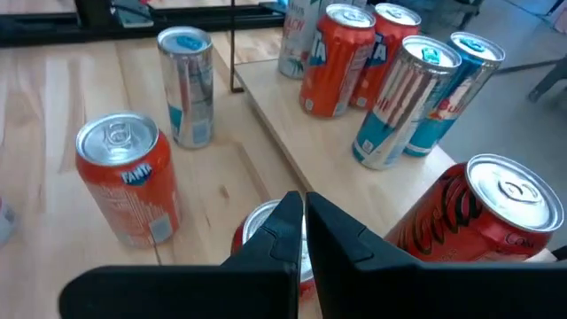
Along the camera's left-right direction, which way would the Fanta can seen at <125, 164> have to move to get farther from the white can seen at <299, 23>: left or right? Left
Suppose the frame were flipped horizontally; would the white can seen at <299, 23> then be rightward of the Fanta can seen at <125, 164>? No
